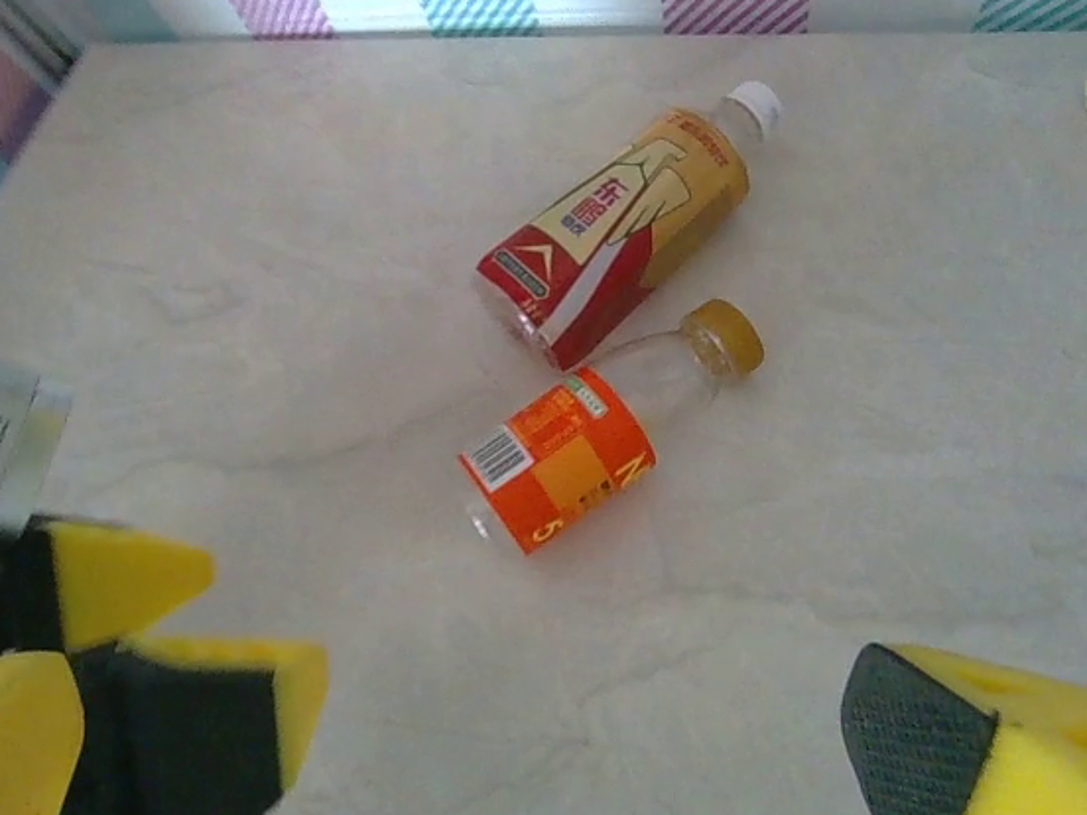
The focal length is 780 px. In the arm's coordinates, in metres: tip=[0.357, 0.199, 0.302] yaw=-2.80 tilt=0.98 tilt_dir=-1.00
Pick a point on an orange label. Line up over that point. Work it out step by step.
Orange label: pixel (568, 457)
Where the gripper would land: (669, 774)
Gap right in the image ≈ -0.022 m
Gap up in the image ≈ 0.126 m
Image right, in the arm's axes = (cos(yaw), sin(yaw)) = (cos(-2.80), sin(-2.80)) = (-0.942, -0.335)
Image up, in the arm's axes = (-sin(yaw), cos(yaw)) = (0.335, -0.942)
Move = gap right * image right + gap up * image up = -0.022 * (-0.942, -0.335) + 0.126 * (0.335, -0.942) = (0.063, -0.111) m
Goal = tip + move = (0.357, 0.199) + (0.063, -0.111) = (0.420, 0.088) m
Length of the move = sqrt(0.063^2 + (-0.111)^2) = 0.128 m
Lined up already (within 0.02 m)? 0.128 >= 0.02, so no
